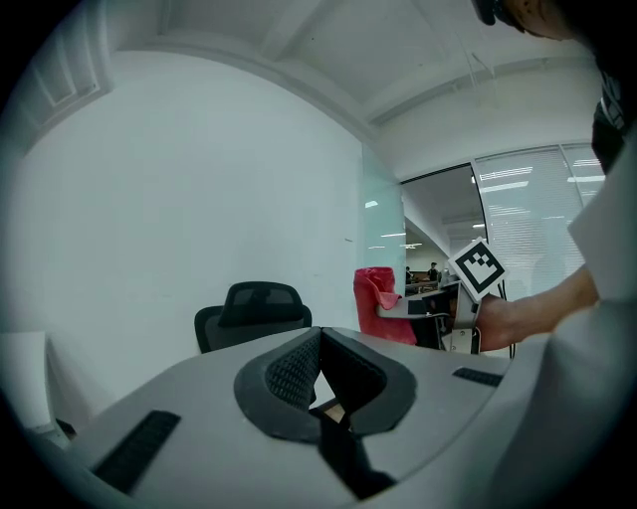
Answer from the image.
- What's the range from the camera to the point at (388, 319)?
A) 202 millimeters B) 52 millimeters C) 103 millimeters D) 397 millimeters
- A
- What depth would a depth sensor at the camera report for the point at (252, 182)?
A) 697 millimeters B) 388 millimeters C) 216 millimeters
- A
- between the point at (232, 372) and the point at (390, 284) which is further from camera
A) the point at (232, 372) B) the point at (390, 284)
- B
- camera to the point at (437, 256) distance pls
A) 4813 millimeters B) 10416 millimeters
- A
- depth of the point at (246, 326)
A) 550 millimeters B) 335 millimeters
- A
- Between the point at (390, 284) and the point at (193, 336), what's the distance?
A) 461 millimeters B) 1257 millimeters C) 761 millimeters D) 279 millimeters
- C
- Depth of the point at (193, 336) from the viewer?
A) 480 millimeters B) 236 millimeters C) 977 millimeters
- A
